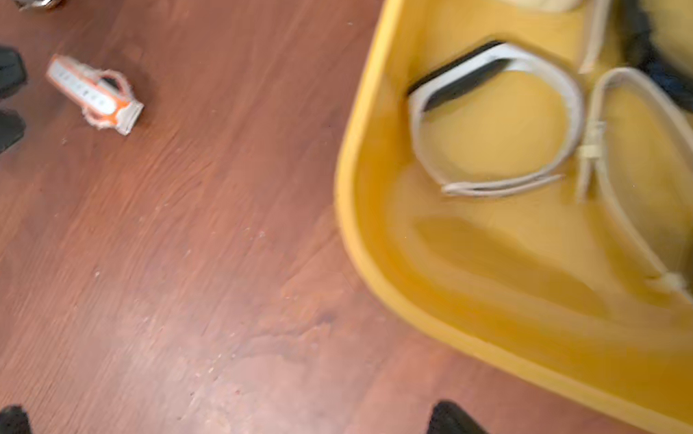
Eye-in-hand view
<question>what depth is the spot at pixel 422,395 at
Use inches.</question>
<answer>approx. 9.1 inches</answer>
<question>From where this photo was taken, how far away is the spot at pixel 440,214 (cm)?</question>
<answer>approx. 23.3 centimetres</answer>
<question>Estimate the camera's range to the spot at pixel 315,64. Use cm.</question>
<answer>approx. 24.9 centimetres</answer>
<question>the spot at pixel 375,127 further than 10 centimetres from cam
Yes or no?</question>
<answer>yes</answer>
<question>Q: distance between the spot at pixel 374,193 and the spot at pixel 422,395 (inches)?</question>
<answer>approx. 3.5 inches</answer>
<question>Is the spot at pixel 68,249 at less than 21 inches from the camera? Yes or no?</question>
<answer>yes</answer>
